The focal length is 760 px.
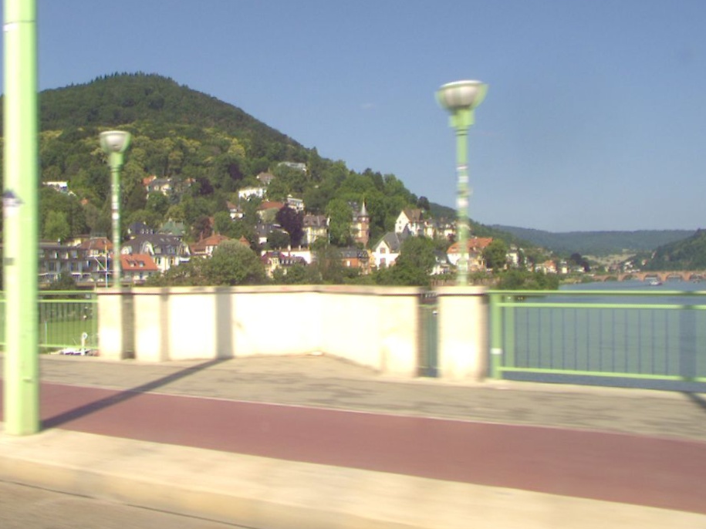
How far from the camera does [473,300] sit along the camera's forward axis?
944cm

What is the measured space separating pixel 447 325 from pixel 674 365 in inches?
93.2

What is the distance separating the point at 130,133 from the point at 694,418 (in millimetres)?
8444

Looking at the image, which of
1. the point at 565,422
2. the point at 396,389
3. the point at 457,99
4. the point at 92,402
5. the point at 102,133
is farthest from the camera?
the point at 102,133

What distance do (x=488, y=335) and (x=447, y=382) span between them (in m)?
0.81

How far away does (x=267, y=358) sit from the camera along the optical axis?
1159 centimetres

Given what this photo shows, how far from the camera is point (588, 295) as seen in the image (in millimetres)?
9221

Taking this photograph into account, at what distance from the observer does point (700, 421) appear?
24.2 feet

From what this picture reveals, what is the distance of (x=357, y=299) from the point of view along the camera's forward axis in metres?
10.9

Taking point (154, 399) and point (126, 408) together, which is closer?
point (126, 408)

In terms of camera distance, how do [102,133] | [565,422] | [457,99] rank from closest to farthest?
[565,422] < [457,99] < [102,133]

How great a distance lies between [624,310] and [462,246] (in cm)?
188

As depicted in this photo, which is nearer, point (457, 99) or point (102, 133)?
point (457, 99)

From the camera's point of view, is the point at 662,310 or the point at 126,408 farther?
the point at 662,310

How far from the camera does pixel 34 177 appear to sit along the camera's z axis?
20.7 ft

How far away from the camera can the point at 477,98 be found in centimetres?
964

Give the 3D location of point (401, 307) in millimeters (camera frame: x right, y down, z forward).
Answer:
(570, 518, 9769)

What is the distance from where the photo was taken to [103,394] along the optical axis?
26.9 feet

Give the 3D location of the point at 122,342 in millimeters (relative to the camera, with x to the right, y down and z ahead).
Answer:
(-3584, 1165, 11370)

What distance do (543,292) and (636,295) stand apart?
0.94 m

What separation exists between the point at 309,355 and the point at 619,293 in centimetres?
484

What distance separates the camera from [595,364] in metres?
9.10

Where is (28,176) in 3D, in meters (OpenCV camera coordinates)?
(-2.84, -0.75, 6.31)
